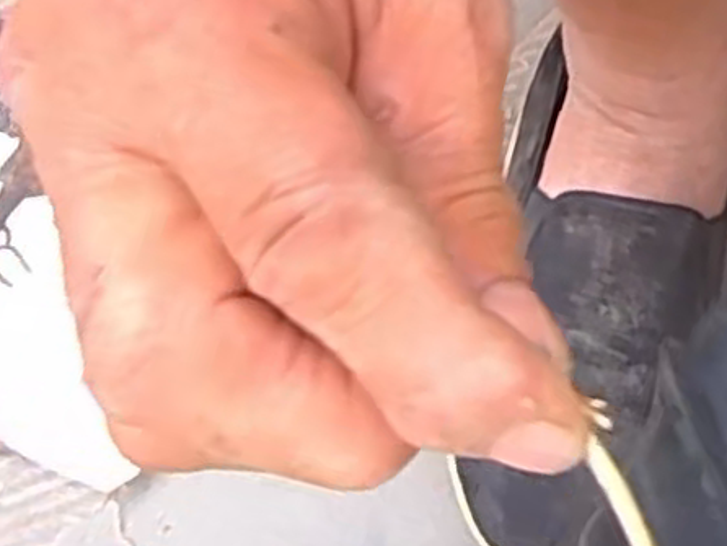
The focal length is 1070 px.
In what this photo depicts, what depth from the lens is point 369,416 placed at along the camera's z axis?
139 millimetres

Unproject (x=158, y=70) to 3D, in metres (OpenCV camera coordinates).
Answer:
(-0.025, -0.025, 0.134)

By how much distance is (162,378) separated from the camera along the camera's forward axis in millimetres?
134

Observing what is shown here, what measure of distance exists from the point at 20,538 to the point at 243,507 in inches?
3.43

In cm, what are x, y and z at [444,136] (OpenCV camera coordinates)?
(1.2, -2.0, 15.1)

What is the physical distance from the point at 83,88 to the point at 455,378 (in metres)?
0.06

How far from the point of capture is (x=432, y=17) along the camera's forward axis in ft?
0.50

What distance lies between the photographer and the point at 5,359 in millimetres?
452

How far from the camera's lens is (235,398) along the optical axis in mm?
135

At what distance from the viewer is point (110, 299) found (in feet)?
0.44

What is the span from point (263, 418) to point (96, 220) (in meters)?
0.03

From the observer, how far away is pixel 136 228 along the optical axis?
13.8cm

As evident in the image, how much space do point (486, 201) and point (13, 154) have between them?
0.38m

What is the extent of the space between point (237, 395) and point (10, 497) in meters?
0.34

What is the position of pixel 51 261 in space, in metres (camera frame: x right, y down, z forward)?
(-0.131, -0.005, 0.474)

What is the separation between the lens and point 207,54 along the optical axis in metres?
0.13

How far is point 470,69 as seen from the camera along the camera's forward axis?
0.15 metres

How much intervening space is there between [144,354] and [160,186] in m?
0.02
